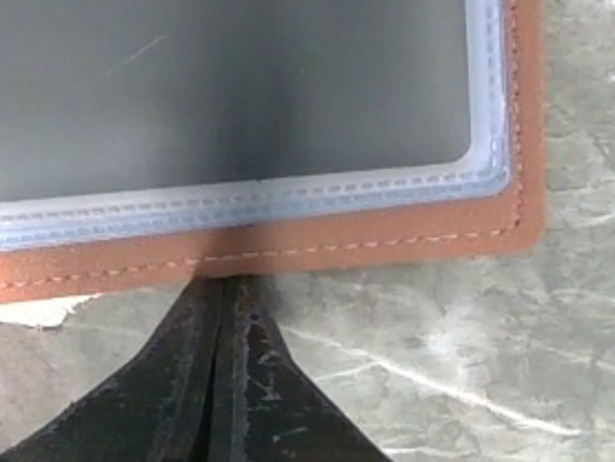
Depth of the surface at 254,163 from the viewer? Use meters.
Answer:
0.126 m
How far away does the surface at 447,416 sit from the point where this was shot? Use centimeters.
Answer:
16.4 cm
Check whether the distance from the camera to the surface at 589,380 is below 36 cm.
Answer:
Yes
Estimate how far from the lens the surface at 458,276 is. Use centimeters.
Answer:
14.9 cm
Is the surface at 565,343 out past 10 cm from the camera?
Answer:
Yes
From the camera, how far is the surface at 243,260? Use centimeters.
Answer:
13.9 cm
